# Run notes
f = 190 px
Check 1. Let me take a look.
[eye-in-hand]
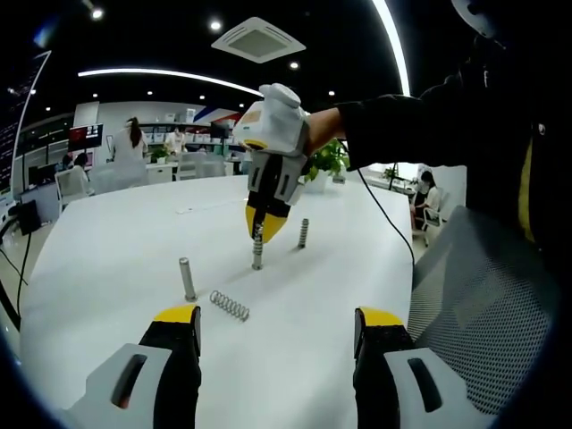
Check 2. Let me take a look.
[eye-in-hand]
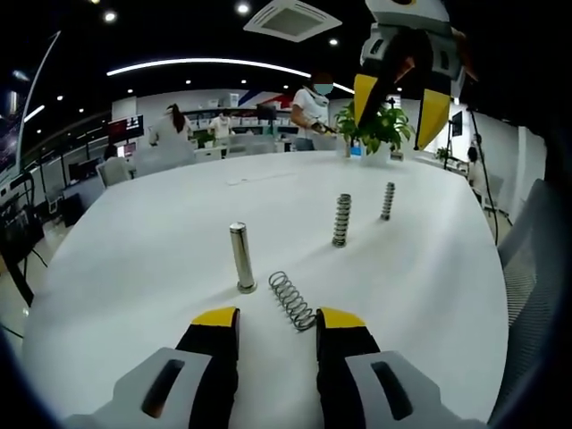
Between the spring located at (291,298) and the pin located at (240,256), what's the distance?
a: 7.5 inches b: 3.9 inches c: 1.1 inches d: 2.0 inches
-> d
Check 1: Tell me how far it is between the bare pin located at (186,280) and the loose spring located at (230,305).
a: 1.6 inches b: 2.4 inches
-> b
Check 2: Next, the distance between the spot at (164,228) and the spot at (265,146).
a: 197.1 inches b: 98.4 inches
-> b
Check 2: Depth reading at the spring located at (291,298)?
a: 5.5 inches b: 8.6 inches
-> a
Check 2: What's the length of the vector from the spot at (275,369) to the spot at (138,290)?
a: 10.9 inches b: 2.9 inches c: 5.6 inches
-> c
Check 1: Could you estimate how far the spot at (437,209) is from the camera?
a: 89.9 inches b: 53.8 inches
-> a
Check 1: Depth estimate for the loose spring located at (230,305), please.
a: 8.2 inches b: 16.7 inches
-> a
